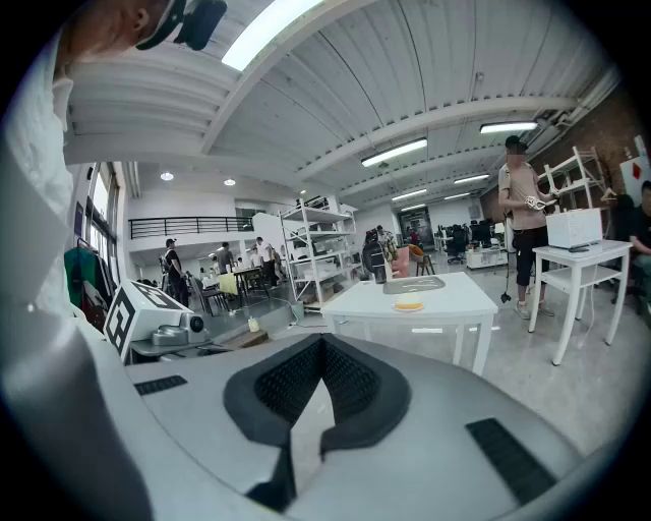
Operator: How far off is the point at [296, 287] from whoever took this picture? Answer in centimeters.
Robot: 291.0 centimeters.
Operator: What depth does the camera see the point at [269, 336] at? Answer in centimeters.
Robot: 207.4 centimeters.
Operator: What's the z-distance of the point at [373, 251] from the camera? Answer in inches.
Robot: 42.8 inches.
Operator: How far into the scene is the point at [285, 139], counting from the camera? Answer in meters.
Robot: 2.175 meters.
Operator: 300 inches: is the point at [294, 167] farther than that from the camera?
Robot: No.
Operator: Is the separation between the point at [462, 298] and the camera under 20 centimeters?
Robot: No.
